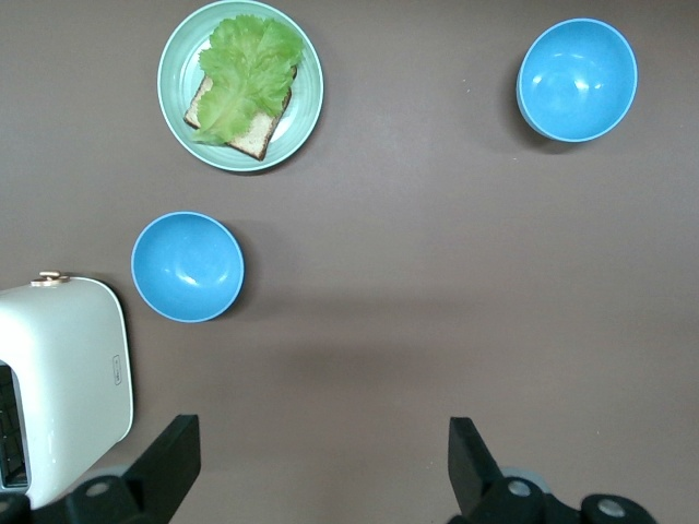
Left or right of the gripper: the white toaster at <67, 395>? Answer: left
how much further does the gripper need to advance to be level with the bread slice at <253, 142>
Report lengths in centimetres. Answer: 36.9
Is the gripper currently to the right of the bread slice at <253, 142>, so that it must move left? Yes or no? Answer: Yes
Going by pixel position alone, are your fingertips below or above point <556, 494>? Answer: Above
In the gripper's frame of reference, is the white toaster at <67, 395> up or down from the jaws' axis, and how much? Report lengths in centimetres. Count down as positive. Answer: 9.9
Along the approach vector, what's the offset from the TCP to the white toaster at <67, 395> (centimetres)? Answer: 27.2
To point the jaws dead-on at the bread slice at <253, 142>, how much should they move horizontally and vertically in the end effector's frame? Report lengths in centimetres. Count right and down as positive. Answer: [-11.1, -18.2]
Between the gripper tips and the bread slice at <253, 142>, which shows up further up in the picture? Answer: The bread slice at <253, 142>
